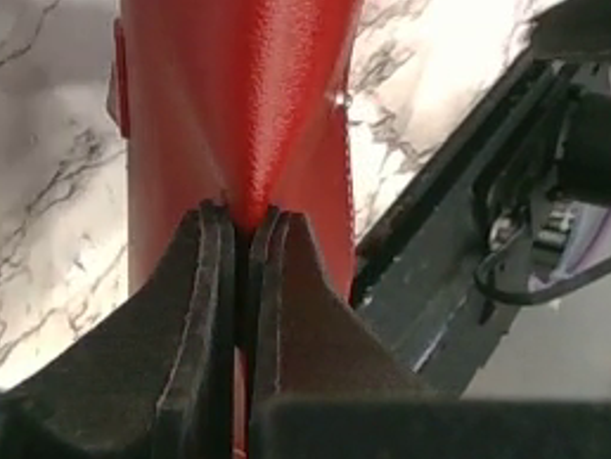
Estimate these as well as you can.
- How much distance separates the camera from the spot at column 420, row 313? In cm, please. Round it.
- 44 cm
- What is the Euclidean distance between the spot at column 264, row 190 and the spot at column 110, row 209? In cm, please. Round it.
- 12 cm
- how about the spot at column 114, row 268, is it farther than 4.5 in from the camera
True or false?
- true
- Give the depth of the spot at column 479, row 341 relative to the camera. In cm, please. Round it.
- 50 cm
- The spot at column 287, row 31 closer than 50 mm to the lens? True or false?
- false
